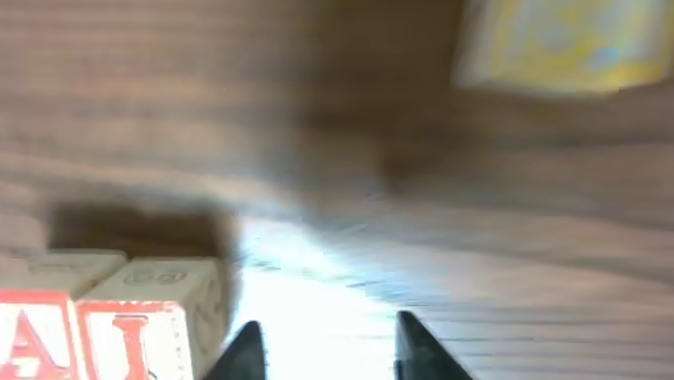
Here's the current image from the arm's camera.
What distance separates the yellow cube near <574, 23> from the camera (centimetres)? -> Maybe 8.9 cm.
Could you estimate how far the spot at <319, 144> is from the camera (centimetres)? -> I'd estimate 12.7 cm.
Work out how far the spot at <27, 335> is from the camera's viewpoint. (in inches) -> Its depth is about 4.3 in.
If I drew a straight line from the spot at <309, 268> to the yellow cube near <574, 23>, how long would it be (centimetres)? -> Roughly 9.4 cm.
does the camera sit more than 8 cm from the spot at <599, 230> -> Yes
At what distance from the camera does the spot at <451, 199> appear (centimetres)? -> 12.8 cm from the camera.
